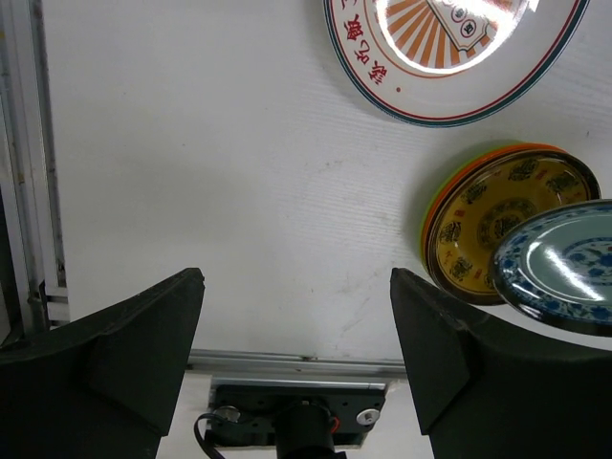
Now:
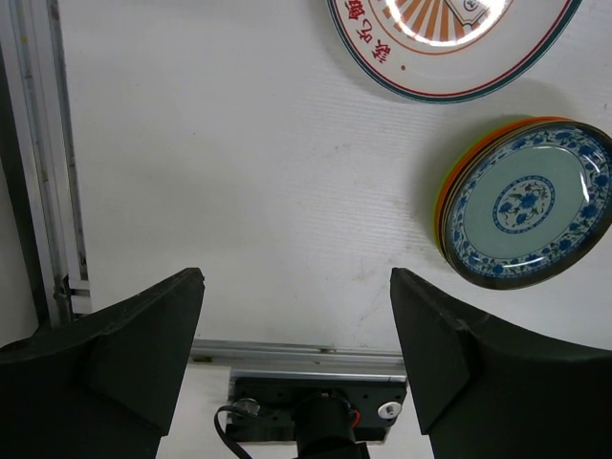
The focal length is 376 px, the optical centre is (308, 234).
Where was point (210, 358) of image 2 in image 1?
[191, 365]
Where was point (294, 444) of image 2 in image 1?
[273, 448]
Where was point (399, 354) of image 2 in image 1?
[380, 362]
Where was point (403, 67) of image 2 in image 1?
[398, 89]
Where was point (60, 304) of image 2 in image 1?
[35, 309]
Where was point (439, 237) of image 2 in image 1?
[425, 252]
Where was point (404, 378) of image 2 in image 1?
[383, 385]
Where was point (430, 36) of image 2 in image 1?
[426, 60]
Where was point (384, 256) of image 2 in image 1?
[370, 270]
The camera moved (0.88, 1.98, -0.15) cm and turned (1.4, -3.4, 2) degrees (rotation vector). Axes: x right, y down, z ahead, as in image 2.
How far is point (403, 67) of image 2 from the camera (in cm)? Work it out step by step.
In image 1: (398, 89)
Lens distortion: small
With the camera's turn undone = (398, 89) rotated by (-1.4, 3.4, -2) degrees = (416, 94)
Disparity in y = 94 − 67 = 27 px
Pixels from centre = 94 − 234 = -140 px
Depth = (focal length × move down − pixels from centre × move ahead) ÷ disparity = (376 × 1.98 − (-140) × (-0.15)) ÷ 27 = (744.48 − 21) ÷ 27 = 723.48 ÷ 27 = 26.8 cm
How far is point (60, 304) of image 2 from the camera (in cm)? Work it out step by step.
In image 1: (35, 309)
Lens distortion: small
With the camera's turn undone = (35, 309) rotated by (-1.4, 3.4, -2) degrees = (69, 324)
Disparity in y = 324 − 304 = 20 px
Pixels from centre = 324 − 234 = 90 px
Depth = (focal length × move down − pixels from centre × move ahead) ÷ disparity = (376 × 1.98 − 90 × (-0.15)) ÷ 20 = (744.48 − (-13.5)) ÷ 20 = 757.98 ÷ 20 = 37.9 cm
